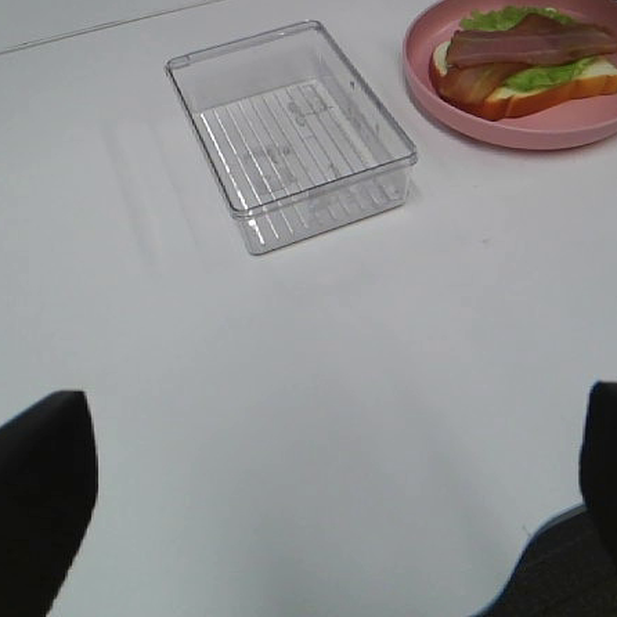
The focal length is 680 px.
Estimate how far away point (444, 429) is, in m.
0.38
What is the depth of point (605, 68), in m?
0.55
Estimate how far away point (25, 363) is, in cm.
42.4
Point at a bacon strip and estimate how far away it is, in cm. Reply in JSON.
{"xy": [540, 42], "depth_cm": 55.6}
